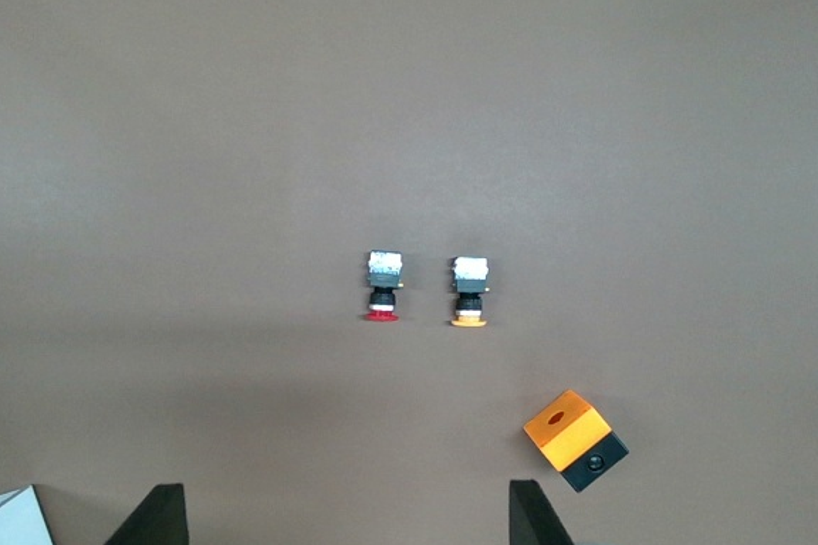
**Planning a pinch grasp on the yellow-capped switch at (571, 435): how wide is it? Tell me briefly.**
Somewhere near 8.9 cm.

**Guess how far the yellow-capped switch at (571, 435) is from the lens. Tell me briefly.**
It's roughly 57.4 cm from the lens.

